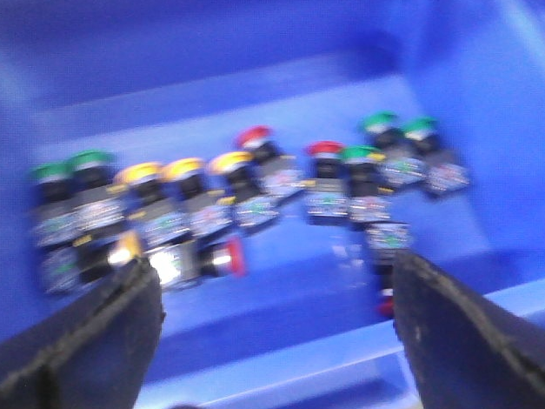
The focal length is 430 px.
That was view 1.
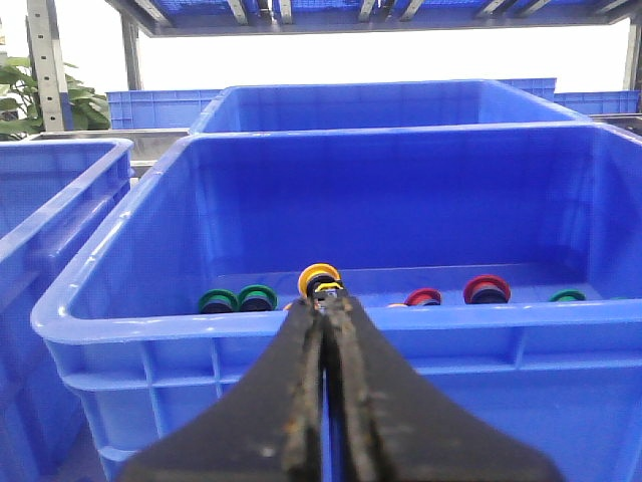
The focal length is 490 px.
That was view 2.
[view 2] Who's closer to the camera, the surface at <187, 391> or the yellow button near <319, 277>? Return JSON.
{"answer": "surface at <187, 391>"}
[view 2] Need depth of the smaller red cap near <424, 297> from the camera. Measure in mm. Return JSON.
{"answer_mm": 458}
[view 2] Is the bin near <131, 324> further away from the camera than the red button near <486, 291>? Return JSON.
{"answer": false}
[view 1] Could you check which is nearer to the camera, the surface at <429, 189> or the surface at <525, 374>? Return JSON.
{"answer": "surface at <525, 374>"}
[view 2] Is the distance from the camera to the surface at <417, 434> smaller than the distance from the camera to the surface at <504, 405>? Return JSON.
{"answer": true}
